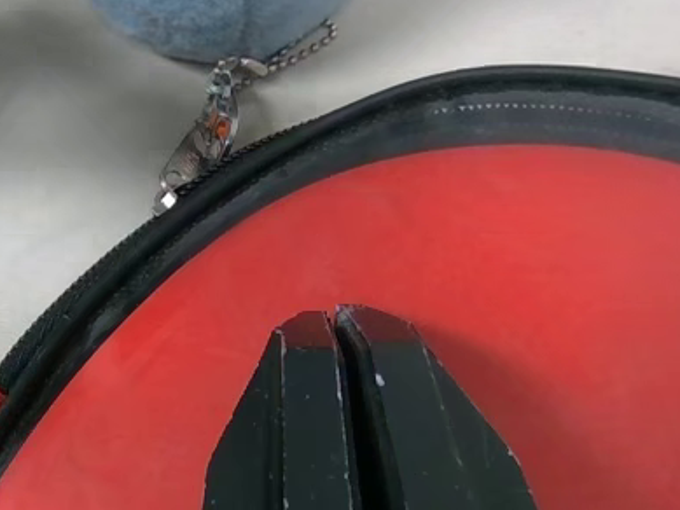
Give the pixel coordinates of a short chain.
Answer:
(306, 49)

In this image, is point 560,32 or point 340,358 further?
point 560,32

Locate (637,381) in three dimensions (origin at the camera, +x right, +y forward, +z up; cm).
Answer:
(4.3, 10.5, -1.8)

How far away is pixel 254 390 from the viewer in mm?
79

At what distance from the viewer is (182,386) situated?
0.344 ft

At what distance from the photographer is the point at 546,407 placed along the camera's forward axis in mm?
103

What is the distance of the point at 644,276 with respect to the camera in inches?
4.46

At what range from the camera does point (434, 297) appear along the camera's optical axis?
11.2cm

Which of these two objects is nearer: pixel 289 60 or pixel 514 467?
pixel 514 467

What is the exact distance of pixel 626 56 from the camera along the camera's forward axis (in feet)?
0.565

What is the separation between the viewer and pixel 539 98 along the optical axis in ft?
0.451

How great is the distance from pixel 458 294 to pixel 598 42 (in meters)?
0.096

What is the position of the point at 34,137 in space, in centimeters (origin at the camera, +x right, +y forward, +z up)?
(-7.3, 15.7, 2.8)

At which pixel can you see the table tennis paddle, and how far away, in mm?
(574, 296), 112 mm

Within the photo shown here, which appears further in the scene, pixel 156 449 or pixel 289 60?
pixel 289 60

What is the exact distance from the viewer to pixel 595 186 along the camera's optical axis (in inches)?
4.79

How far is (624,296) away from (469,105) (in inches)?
1.88

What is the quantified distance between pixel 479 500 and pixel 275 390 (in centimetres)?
2.5

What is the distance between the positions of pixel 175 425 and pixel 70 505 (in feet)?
0.063
